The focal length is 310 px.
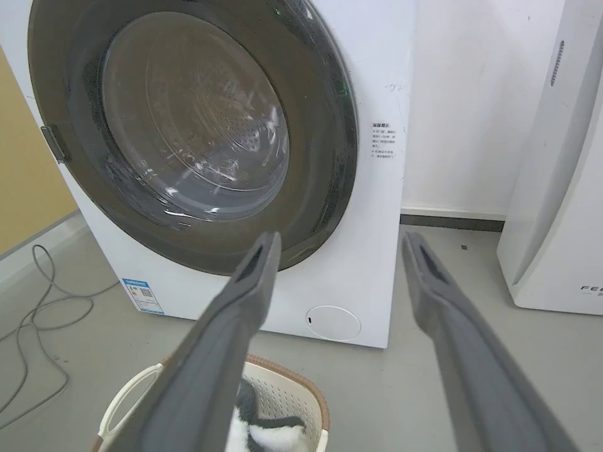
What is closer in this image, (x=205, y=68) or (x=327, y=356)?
(x=205, y=68)

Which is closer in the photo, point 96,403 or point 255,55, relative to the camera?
point 255,55

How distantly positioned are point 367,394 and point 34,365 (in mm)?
751

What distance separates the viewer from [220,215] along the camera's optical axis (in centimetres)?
55.9

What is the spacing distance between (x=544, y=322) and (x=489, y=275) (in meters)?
0.179

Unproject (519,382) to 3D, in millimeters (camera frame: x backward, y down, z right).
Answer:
(-57, 32, 44)

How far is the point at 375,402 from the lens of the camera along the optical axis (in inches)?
22.45

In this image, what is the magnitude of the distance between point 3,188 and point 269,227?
988 mm

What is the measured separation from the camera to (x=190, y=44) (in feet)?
1.378

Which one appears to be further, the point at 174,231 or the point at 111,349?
the point at 111,349

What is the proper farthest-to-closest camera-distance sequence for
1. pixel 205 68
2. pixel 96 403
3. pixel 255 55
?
pixel 96 403, pixel 205 68, pixel 255 55

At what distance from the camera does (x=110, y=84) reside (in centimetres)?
48.1

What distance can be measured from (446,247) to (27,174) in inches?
53.02

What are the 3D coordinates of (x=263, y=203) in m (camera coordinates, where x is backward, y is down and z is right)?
(-0.515, -0.038, -0.060)

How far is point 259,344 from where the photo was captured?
707 mm

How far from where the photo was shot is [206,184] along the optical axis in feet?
1.847

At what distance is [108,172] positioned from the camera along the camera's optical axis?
21.26 inches

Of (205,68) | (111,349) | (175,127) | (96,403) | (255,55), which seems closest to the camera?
(255,55)

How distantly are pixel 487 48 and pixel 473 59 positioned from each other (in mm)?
37

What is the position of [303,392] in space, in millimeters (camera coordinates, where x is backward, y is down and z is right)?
(-465, 250, 4)

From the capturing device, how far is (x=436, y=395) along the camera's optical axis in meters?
0.562

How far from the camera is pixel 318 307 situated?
60.8 centimetres

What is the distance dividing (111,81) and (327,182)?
359mm
